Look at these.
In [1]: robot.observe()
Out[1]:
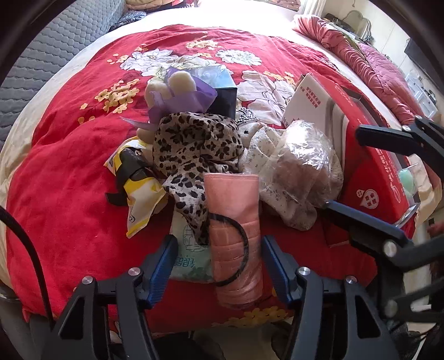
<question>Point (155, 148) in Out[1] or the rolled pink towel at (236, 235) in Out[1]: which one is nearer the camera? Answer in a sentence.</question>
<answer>Looking at point (155, 148) in Out[1] and the rolled pink towel at (236, 235) in Out[1], what sits nearer the lens is the rolled pink towel at (236, 235) in Out[1].</answer>
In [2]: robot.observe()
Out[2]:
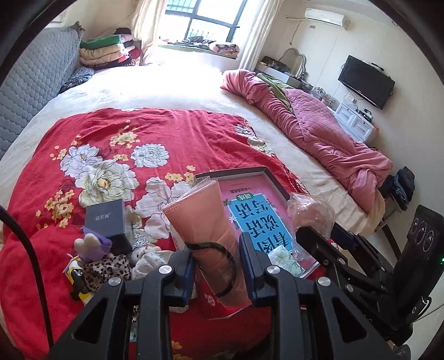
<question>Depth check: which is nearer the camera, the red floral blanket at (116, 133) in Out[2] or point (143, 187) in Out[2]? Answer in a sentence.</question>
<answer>In the depth comparison of the red floral blanket at (116, 133) in Out[2] and point (143, 187) in Out[2], the closer one is point (143, 187) in Out[2].</answer>
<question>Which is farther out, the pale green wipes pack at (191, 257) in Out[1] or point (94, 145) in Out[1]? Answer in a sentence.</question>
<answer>Comparing how far the pale green wipes pack at (191, 257) in Out[1] and point (94, 145) in Out[1] are from the camera, the farther is point (94, 145) in Out[1].</answer>
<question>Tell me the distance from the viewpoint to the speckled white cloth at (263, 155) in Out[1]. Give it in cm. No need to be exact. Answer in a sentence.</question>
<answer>The camera is separated from the speckled white cloth at (263, 155) in Out[1] by 13cm.</answer>
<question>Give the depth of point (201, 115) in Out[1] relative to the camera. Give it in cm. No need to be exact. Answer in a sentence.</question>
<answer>The z-distance from the camera to point (201, 115) in Out[1] is 12cm.</answer>
